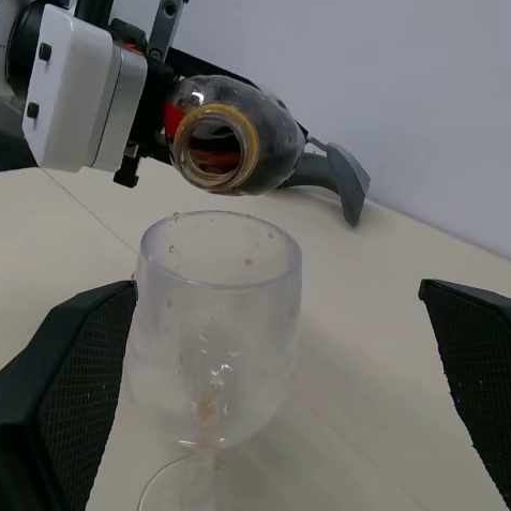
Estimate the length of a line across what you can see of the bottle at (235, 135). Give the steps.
Actual size ~ 4.2 cm
Endpoints: (235, 79), (235, 194)
Apparent size = 194 - 79 = 115 px
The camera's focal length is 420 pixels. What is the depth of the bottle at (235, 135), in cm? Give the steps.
Depth = focal length * actual size / apparent size = 420 * 4.2 / 115 = 15.3 cm
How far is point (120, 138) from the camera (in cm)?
14.5
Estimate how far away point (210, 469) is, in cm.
26.0
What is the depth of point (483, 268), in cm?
52.4
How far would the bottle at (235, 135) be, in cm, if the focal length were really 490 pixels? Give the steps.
Depth = focal length * actual size / apparent size = 490 * 4.2 / 115 = 17.9 cm
